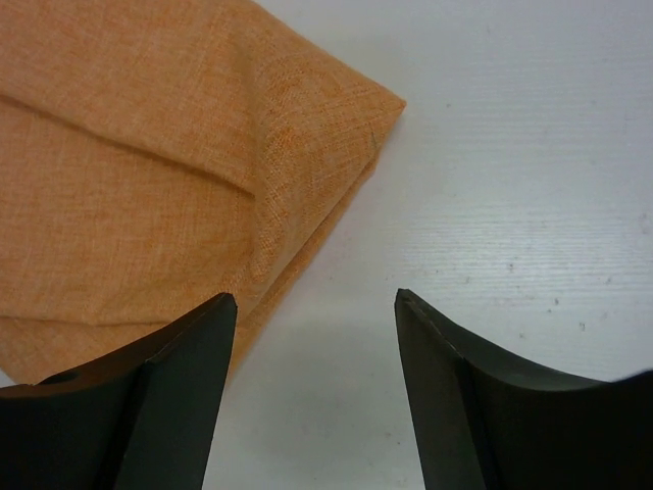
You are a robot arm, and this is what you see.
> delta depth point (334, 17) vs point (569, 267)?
Approx. 4.9 cm
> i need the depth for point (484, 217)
Approx. 24.4 cm
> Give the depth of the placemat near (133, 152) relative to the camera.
Approx. 29.2 cm
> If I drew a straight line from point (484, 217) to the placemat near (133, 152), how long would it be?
Approx. 24.7 cm
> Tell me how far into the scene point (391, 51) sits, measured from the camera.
Approx. 26.9 cm
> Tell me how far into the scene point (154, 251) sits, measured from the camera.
Approx. 27.8 cm
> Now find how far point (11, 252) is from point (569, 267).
Approx. 38.2 cm
